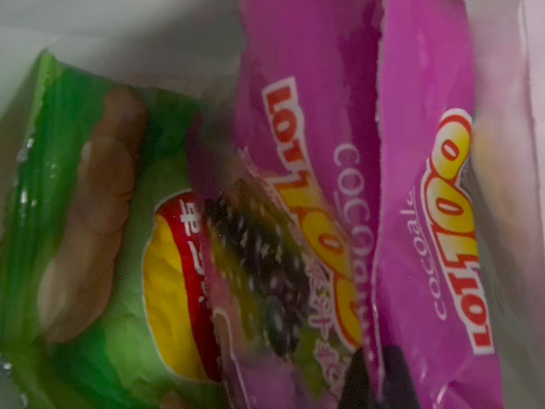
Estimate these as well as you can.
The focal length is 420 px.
At what distance from the camera does the magenta snack packet at (427, 219) appear? Reply in plain English. Answer: The magenta snack packet at (427, 219) has a depth from the camera of 0.101 meters.
how far away is the magenta snack packet at (427, 219) from point (306, 274)
Reply in plain English. Answer: A string stretched from point (306, 274) to the magenta snack packet at (427, 219) would measure 0.034 meters.
For point (306, 274) and point (361, 126), how much farther from the camera is the first? Reply in plain English. Answer: Subtracting the depth of point (361, 126) from that of point (306, 274) gives 0.021 meters.
how far point (369, 316) from point (361, 126)
Reply in plain English. Answer: The vector from point (369, 316) to point (361, 126) has a length of 0.038 meters.
From this vantage point, how far off is point (336, 176)? Reply in plain English. Answer: From where the picture was taken, point (336, 176) is about 0.095 meters away.
How far into the scene is point (311, 146), counting from the camera? Reply in plain English. Answer: Measured from the camera, point (311, 146) is 0.099 meters away.
is point (369, 316) further away than 0.04 meters from cam
Yes or no? Answer: yes
